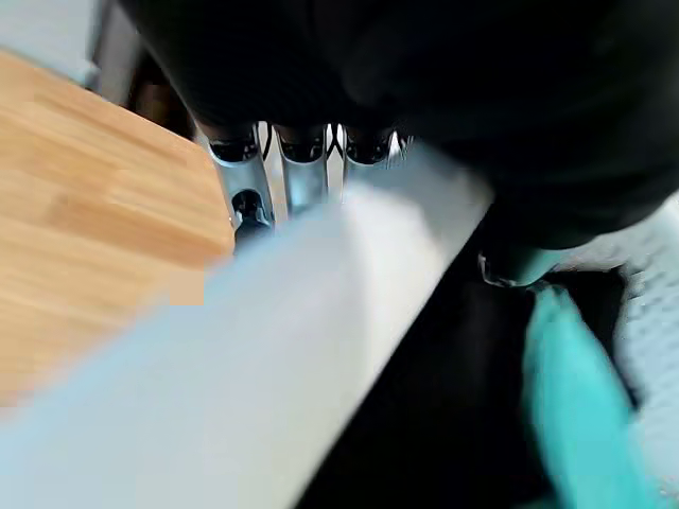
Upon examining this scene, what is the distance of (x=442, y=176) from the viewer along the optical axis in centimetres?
7.6

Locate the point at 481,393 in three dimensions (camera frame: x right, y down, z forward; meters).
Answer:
(0.043, 0.038, 0.106)

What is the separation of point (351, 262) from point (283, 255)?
0.046ft

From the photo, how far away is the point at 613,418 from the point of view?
11.0cm

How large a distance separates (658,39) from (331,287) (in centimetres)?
5.9

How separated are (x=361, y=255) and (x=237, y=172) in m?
0.074

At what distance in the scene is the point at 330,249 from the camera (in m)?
0.068

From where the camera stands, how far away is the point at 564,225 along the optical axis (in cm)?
6.6

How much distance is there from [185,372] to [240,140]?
2.96 inches

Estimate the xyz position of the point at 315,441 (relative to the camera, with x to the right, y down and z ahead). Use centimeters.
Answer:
(-0.6, 3.1, 6.1)

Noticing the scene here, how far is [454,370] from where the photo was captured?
10.8 centimetres

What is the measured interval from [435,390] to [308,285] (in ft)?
0.211

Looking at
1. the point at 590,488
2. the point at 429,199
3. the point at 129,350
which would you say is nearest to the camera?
the point at 129,350

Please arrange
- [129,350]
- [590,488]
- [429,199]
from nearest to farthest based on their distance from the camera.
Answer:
[129,350] < [429,199] < [590,488]

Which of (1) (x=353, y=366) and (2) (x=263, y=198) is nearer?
(1) (x=353, y=366)

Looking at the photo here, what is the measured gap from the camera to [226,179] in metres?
0.123

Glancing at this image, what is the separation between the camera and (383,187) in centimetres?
7.3

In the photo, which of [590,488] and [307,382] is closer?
[307,382]

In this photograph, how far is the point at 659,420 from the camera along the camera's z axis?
7.12 inches

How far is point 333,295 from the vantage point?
0.218ft

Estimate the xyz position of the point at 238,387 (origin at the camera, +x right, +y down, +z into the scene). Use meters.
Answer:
(-0.019, 0.020, 0.058)

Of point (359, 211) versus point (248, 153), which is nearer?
point (359, 211)

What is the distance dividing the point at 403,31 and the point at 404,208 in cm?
3.4
